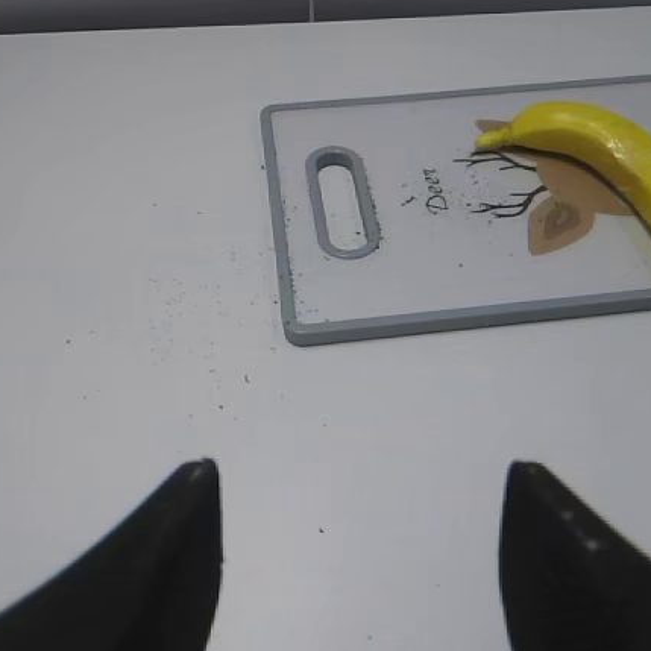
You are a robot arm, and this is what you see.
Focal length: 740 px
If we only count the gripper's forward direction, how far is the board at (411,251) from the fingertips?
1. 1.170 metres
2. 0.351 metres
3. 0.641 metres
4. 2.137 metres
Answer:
2.
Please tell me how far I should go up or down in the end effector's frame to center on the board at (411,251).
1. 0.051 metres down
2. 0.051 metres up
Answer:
1.
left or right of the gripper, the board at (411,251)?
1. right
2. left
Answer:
1.
